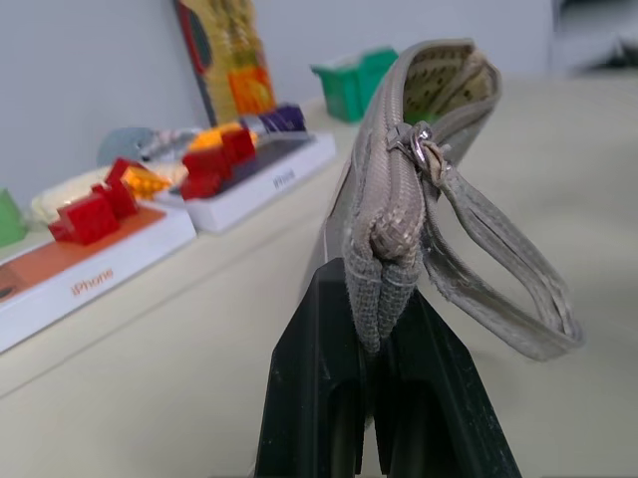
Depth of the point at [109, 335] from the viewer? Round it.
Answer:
25 centimetres
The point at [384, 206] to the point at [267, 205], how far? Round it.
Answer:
31 centimetres
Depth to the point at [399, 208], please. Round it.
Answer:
7 centimetres
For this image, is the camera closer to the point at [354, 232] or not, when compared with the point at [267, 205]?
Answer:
yes
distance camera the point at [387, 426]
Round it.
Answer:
6 centimetres
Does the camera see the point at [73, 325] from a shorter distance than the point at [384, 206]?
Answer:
no
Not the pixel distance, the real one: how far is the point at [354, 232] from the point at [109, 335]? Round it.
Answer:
24 centimetres
